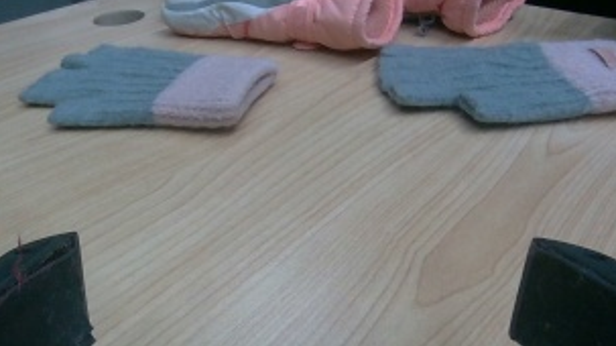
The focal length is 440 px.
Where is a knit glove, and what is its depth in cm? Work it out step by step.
Location: (116, 86)
Opposite edges: (31, 86), (269, 86)
Apparent size = 269 - 31 = 238 px
True size ≈ 15.8 cm
Depth = focal length * true size / apparent size = 440 * 15.8 / 238 = 29.2 cm
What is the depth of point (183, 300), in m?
0.161
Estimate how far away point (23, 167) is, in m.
0.233
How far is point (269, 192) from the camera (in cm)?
20.7
